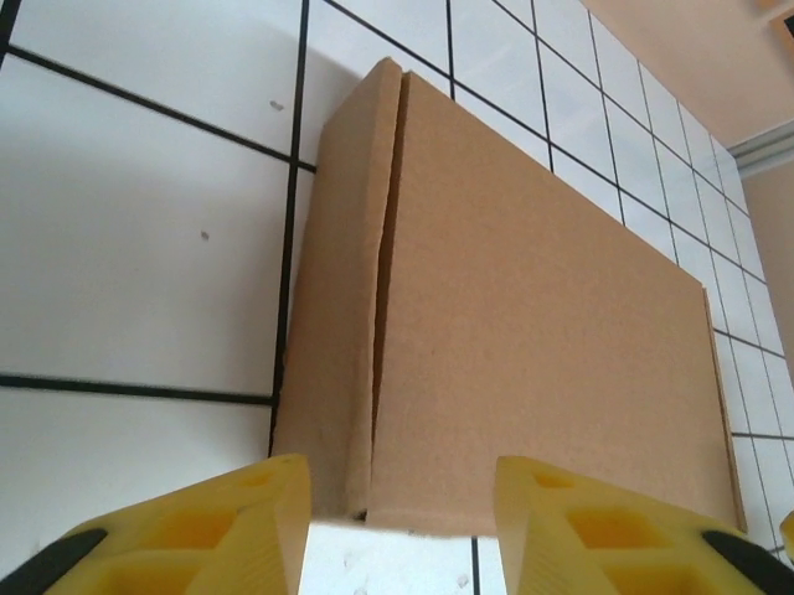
Tell me how much farther the gripper must advance to line up with the paper box at pixel (x=509, y=336). A rough figure will do. Don't use digits.
ninety-four millimetres

Does the direction the gripper faces take it within 30 millimetres of the paper box at pixel (x=509, y=336)? Reply YES or NO.
NO

